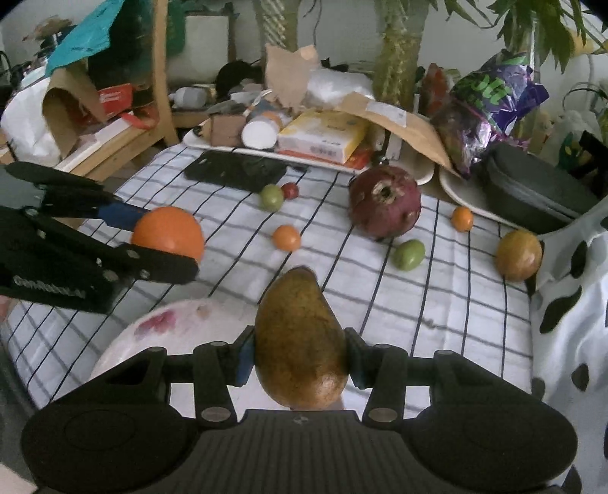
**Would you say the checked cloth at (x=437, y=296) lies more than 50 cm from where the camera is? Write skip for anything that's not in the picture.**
No.

